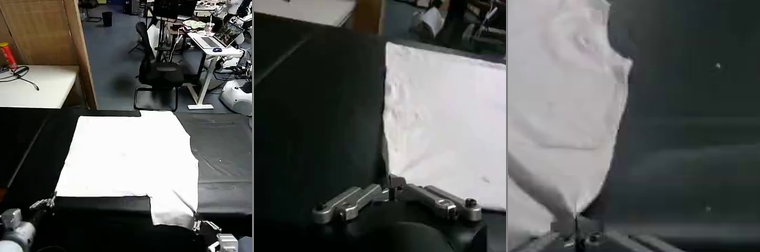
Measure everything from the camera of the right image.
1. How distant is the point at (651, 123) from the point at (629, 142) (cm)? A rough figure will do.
4 cm
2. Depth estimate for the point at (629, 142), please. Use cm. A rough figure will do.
34 cm
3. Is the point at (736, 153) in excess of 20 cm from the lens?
yes
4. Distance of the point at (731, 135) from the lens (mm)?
371 mm
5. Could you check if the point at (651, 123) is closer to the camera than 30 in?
yes
